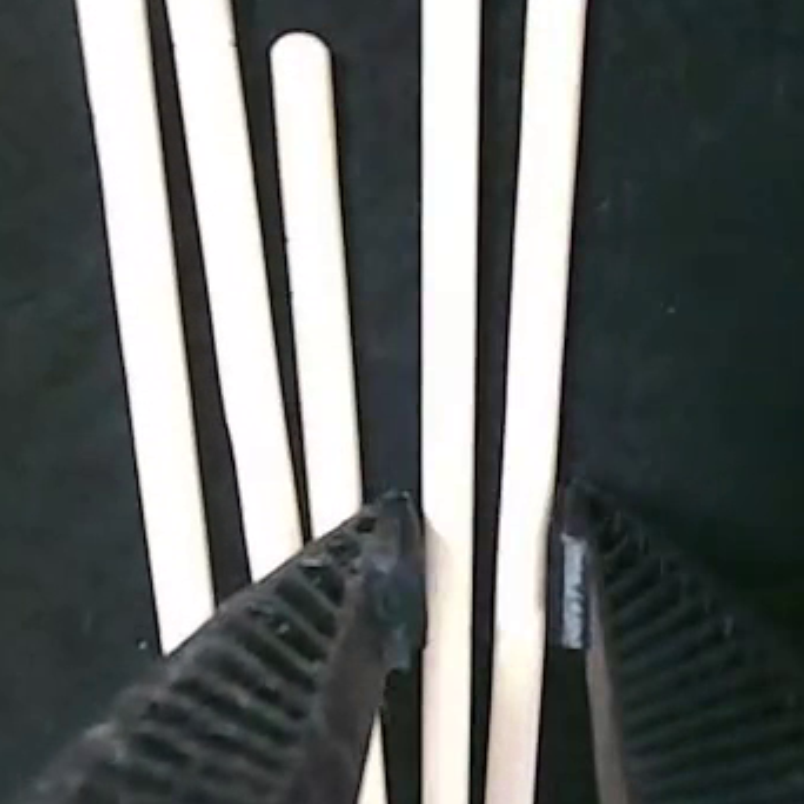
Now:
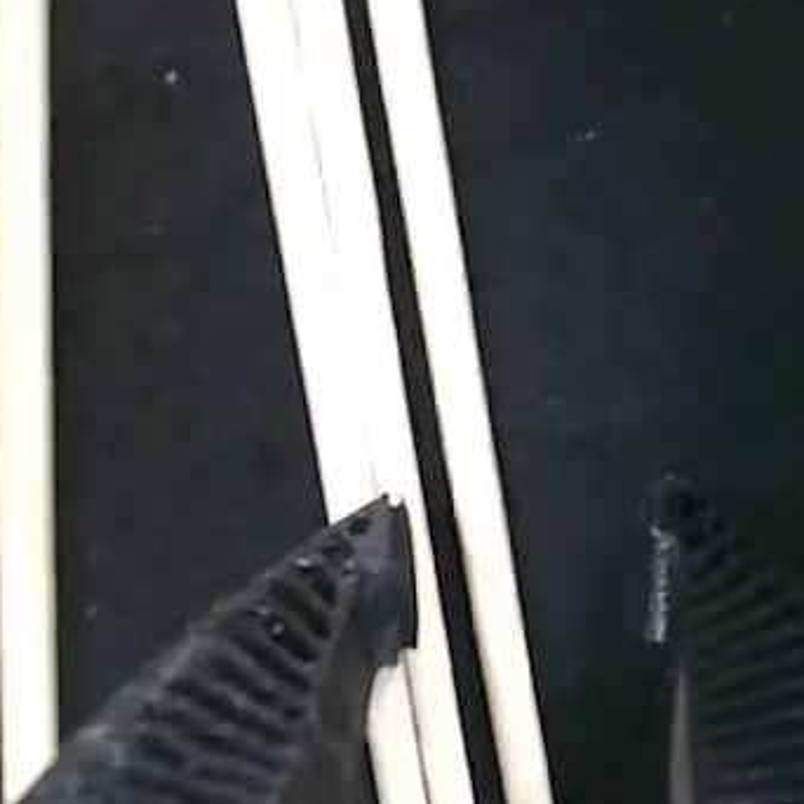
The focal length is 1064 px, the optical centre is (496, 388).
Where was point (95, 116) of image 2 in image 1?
out of view
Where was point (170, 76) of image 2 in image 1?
out of view
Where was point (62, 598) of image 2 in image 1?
out of view
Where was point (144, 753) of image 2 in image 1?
on the gripper
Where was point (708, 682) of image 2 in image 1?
on the gripper
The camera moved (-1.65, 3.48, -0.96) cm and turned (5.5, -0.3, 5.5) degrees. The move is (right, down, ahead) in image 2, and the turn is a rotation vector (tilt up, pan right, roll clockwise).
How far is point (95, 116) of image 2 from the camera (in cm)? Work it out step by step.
Same point in image 1: out of view, so can't triangulate
Depth by eye ~ 11.7 cm
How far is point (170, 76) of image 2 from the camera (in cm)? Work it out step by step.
Same point in image 1: out of view, so can't triangulate
Depth by eye ~ 11.7 cm
